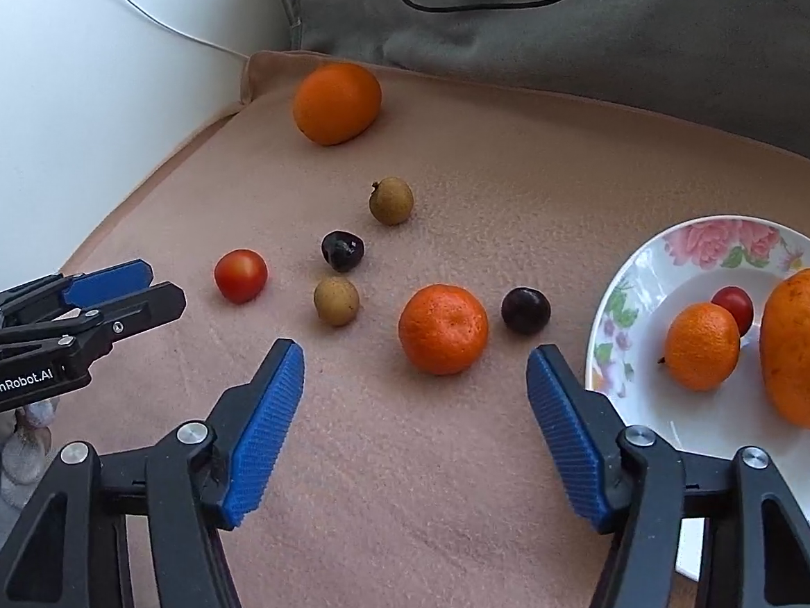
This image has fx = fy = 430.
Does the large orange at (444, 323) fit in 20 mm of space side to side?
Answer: no
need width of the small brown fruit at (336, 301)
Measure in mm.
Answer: about 23 mm
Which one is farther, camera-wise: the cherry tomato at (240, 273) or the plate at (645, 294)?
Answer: the cherry tomato
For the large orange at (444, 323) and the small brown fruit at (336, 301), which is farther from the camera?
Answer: the small brown fruit
